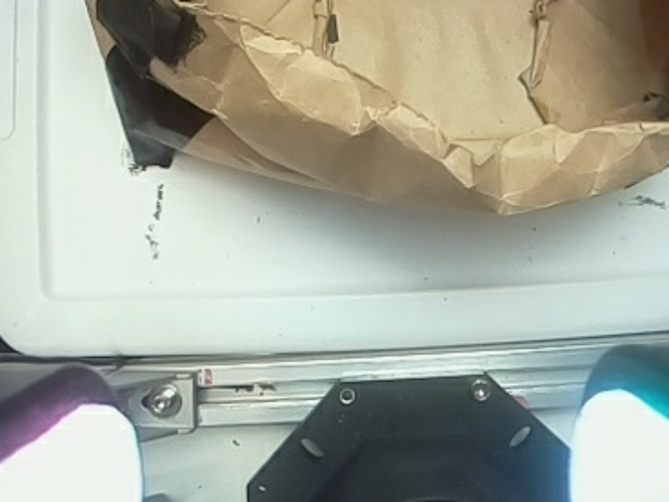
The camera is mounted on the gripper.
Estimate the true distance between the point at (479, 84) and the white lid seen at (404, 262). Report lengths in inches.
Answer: About 3.7in.
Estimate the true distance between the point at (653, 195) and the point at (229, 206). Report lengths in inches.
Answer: About 8.2in.
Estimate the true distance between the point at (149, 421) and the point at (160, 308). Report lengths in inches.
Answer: About 2.3in.
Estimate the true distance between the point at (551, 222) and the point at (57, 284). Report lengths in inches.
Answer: About 9.6in.
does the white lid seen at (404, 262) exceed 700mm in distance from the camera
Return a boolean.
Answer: False
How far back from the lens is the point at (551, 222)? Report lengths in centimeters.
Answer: About 29.0cm.
